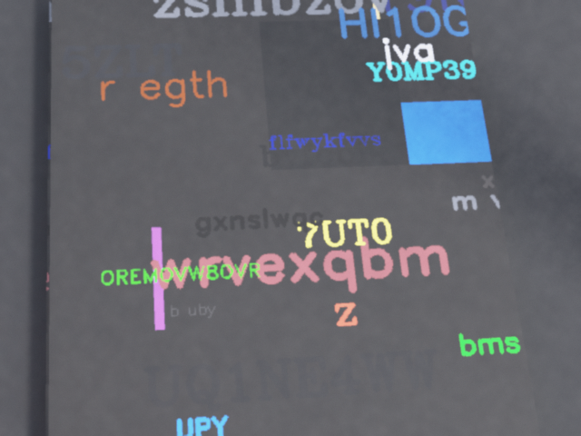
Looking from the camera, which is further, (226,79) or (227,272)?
(226,79)

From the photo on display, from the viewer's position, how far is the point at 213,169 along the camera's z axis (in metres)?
0.344

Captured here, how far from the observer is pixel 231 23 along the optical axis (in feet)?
1.204

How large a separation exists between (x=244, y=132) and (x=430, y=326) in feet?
0.314

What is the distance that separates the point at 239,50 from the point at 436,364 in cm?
13.6

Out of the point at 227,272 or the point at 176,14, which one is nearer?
the point at 227,272

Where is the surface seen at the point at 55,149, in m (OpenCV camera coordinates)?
(-0.083, -0.024, 0.341)

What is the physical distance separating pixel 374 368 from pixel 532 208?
0.090m

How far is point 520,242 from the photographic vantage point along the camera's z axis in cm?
35.4

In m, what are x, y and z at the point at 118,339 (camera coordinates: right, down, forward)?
(-0.056, 0.040, 0.318)

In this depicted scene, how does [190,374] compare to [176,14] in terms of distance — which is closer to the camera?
[190,374]

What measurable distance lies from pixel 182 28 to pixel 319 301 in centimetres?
11.7

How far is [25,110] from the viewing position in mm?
356

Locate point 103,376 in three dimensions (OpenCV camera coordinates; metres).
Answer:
(-0.060, 0.051, 0.313)

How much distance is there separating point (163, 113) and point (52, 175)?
4.5 cm

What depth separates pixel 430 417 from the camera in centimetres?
31.7

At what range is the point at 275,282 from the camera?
330mm

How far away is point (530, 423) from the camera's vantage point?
0.319 meters

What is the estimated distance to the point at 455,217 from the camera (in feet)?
1.131

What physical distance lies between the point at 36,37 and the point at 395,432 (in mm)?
197

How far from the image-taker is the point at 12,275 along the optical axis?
0.332m
